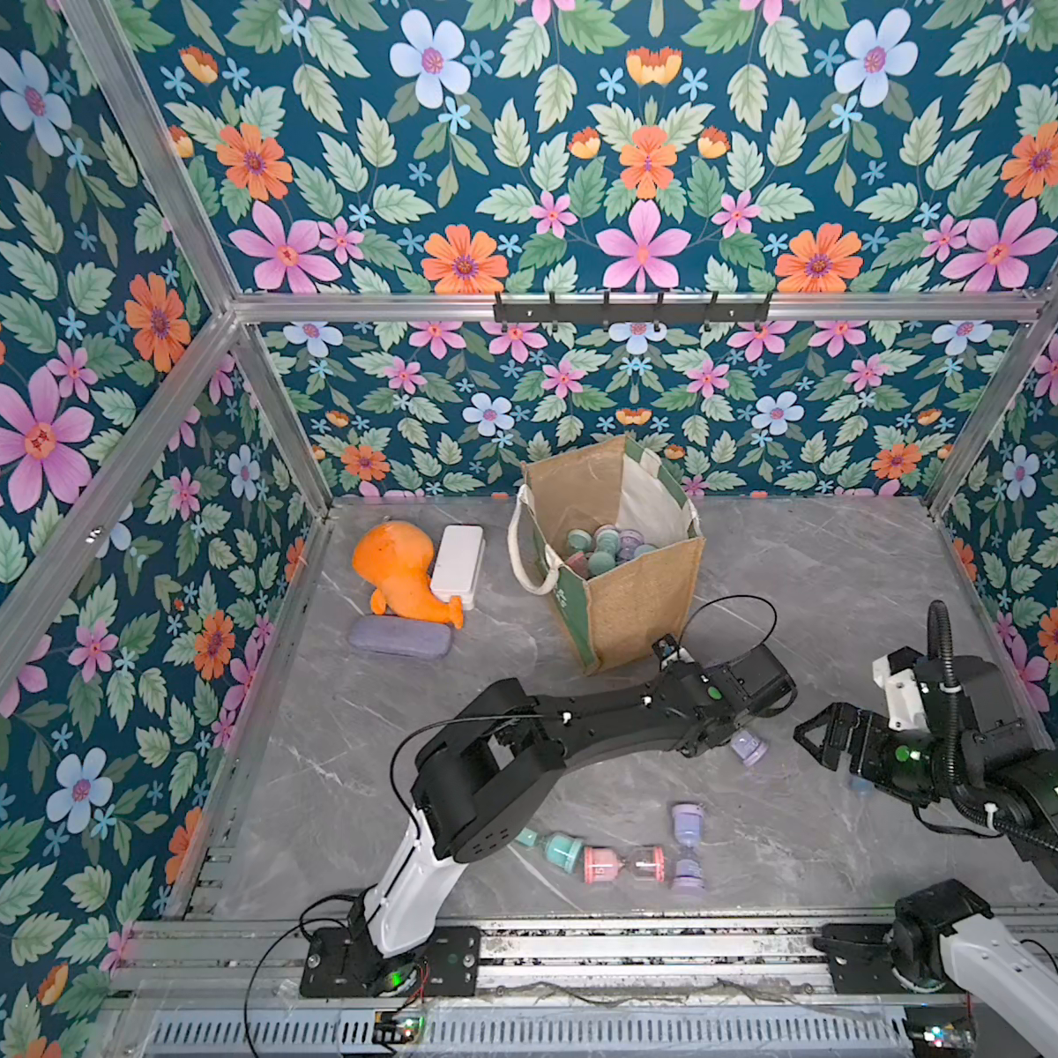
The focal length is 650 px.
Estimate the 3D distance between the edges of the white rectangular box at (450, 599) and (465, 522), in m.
0.146
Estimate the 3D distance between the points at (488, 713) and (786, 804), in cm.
53.2
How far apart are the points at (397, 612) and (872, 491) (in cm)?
91.4
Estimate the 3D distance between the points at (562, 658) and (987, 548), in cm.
77.4
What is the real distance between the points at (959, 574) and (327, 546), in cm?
116.1
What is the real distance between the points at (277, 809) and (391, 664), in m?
0.247
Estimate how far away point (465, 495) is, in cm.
126.2
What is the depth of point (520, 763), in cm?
49.2
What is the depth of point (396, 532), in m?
1.066
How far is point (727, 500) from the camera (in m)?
1.231
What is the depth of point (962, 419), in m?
1.126
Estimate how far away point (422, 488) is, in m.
1.249
